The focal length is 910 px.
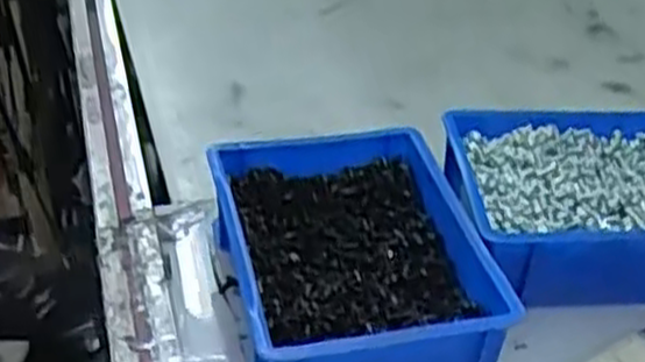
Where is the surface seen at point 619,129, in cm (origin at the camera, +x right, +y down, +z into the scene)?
(21.8, -3.8, 66.4)

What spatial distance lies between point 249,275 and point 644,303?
27.2 centimetres

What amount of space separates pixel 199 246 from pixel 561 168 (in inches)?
9.96

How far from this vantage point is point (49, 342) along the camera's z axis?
1.410 metres

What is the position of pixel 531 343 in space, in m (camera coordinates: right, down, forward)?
(0.129, 0.100, 0.557)

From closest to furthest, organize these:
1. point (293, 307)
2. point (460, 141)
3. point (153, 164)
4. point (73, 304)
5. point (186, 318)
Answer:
point (293, 307), point (186, 318), point (460, 141), point (153, 164), point (73, 304)

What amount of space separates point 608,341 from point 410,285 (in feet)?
0.429

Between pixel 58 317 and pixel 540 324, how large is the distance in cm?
97.5

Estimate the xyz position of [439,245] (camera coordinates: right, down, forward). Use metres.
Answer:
(0.074, 0.041, 0.576)

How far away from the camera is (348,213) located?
1.972 feet

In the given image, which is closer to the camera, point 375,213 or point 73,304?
point 375,213

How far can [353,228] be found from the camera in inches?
23.34

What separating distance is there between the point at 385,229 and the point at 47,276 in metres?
0.886

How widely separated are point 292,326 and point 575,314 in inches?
7.81

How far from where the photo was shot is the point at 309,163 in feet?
2.051

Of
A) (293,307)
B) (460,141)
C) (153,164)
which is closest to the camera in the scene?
(293,307)

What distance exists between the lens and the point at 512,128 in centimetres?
66.0

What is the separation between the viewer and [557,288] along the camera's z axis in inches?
22.86

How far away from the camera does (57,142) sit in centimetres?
119.0

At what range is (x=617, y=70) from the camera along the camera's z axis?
876 mm

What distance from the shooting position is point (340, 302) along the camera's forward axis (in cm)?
52.2

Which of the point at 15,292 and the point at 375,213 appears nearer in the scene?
the point at 375,213
